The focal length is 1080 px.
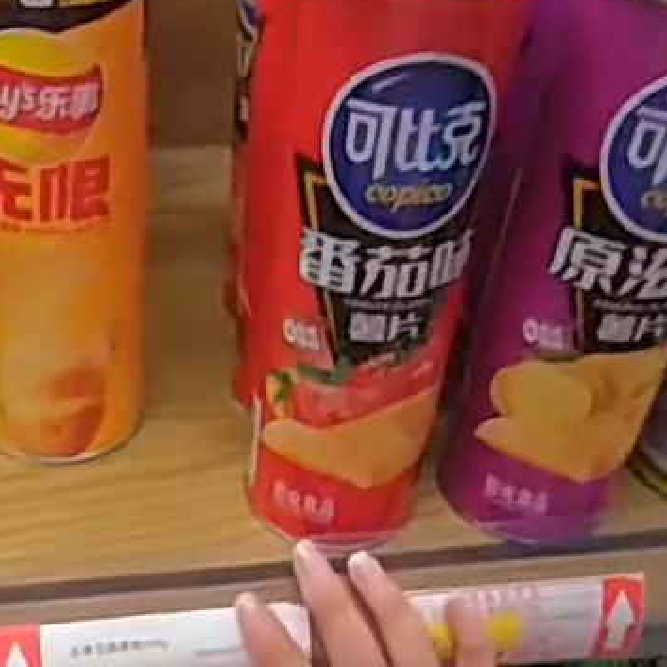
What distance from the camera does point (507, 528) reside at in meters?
0.408

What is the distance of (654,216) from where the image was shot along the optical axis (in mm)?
326

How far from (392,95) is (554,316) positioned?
0.318ft

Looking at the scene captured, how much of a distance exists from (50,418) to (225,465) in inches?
2.81

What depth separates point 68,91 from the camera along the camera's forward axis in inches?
13.15

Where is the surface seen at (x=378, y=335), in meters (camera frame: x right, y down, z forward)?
(0.014, 0.001, 0.340)

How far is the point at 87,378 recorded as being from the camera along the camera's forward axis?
405mm

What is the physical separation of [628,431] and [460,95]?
14.9cm

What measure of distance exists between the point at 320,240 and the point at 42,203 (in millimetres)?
96

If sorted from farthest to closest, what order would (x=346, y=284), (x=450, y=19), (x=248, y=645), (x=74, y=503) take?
(x=74, y=503)
(x=248, y=645)
(x=346, y=284)
(x=450, y=19)

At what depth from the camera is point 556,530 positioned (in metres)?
0.410

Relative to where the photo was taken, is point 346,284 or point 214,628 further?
point 214,628

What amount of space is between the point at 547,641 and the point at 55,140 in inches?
10.01

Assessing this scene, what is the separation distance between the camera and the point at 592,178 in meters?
0.327

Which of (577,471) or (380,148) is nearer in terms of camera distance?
(380,148)

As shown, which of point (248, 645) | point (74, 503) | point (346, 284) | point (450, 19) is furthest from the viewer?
point (74, 503)

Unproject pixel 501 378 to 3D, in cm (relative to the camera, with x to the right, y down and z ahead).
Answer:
(5.8, 1.6, 38.0)

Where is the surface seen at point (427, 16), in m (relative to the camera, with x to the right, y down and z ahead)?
(0.024, -0.083, 0.296)

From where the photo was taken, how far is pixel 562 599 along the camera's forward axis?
40.5cm

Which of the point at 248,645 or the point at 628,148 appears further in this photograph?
the point at 248,645

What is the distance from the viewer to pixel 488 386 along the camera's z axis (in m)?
0.392

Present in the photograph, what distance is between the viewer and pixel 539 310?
14.08 inches

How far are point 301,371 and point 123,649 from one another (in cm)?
11.6
